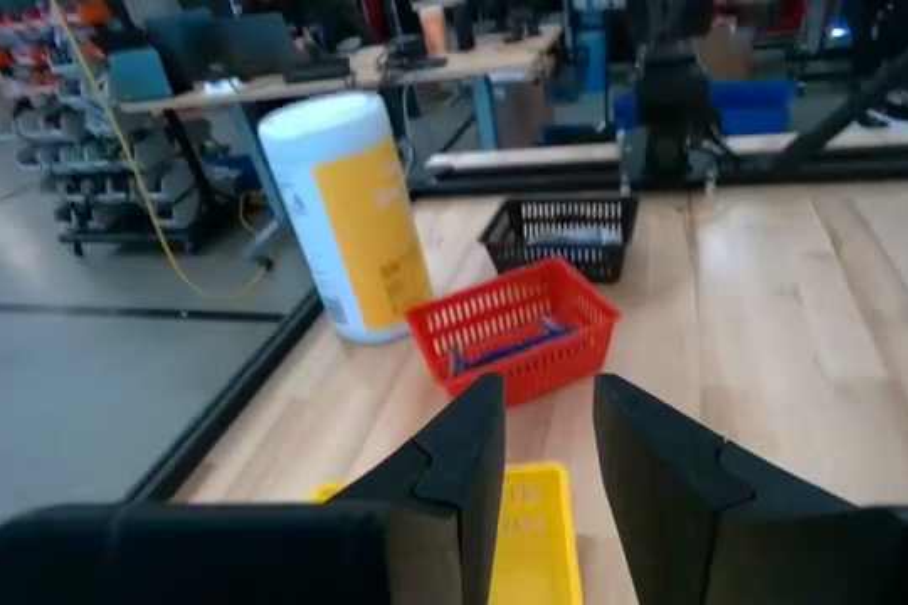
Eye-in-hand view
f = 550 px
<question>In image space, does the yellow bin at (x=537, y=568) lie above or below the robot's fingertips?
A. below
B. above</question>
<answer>A. below</answer>
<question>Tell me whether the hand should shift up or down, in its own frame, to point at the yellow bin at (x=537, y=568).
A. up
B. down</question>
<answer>B. down</answer>
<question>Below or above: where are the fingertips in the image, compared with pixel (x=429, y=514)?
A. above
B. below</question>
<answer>A. above</answer>
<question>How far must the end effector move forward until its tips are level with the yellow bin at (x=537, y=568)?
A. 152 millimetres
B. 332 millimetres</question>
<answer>A. 152 millimetres</answer>
